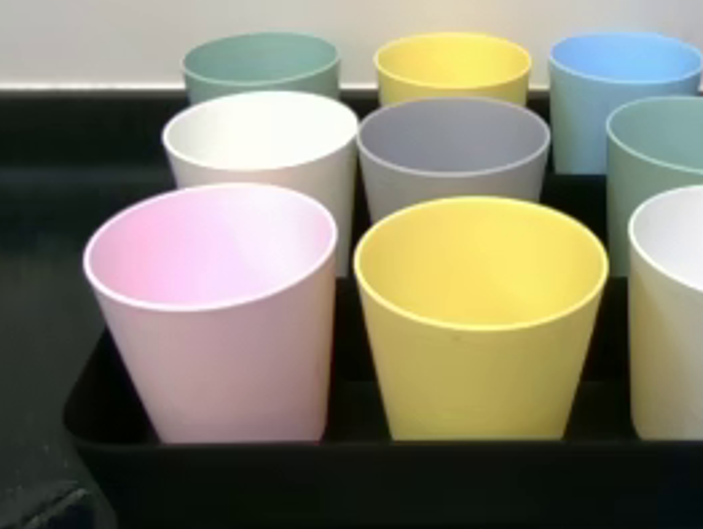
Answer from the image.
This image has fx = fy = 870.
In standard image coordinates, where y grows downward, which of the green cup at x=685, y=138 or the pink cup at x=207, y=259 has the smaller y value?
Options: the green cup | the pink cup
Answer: the green cup
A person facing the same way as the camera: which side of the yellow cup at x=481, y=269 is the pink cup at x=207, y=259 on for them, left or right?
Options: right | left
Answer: left
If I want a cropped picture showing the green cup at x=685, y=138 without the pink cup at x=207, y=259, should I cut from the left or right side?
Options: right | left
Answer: left
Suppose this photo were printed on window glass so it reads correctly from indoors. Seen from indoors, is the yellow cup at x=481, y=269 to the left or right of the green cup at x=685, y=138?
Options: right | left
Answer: left
